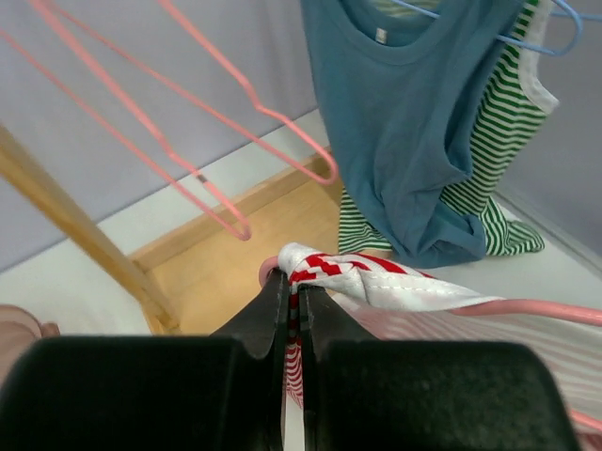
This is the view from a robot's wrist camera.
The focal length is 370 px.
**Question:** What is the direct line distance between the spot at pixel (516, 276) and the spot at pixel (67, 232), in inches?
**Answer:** 24.3 inches

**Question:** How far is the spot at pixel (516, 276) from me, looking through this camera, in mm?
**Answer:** 579 millimeters

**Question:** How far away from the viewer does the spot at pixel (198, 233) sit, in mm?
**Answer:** 647 millimeters

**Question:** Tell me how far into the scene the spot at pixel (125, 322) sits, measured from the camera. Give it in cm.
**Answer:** 59.0 centimeters

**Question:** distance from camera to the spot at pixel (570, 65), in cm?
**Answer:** 52.1 centimeters

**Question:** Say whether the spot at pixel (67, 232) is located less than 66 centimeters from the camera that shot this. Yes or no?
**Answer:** yes

